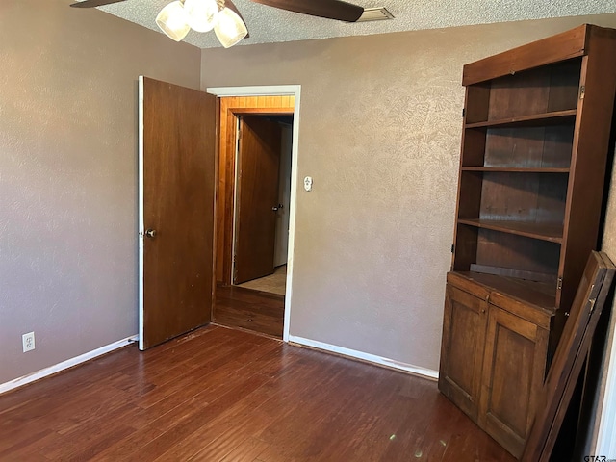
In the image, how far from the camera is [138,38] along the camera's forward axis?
129 inches

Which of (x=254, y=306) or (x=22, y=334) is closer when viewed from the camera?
(x=22, y=334)

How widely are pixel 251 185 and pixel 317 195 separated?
7.37 ft

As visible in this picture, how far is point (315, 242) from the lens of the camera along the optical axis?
140 inches

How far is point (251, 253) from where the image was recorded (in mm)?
5773

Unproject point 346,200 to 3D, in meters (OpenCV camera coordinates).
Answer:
(0.29, -0.23, 3.40)

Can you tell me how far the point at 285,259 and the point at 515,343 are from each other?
4668mm

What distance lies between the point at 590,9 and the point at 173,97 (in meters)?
2.73

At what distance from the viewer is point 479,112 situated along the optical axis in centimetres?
279

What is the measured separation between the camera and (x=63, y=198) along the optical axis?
9.49 ft

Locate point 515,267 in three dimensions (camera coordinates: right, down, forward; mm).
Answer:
(1273, 221, 2807)

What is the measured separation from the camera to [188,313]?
3836 millimetres

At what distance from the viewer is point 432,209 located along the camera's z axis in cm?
310

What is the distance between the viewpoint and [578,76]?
2.49 m

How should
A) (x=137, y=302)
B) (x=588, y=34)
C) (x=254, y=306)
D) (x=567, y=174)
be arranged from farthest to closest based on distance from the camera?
1. (x=254, y=306)
2. (x=137, y=302)
3. (x=567, y=174)
4. (x=588, y=34)

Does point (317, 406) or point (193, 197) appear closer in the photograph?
point (317, 406)

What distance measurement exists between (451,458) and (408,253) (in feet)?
4.41

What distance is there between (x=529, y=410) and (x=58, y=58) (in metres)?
3.27

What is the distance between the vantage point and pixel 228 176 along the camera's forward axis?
539 cm

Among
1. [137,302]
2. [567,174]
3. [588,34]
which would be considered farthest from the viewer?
[137,302]

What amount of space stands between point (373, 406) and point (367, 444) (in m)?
0.41

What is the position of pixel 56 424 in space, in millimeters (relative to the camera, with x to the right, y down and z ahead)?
(-1342, 1034, 2439)

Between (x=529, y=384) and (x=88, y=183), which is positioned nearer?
(x=529, y=384)
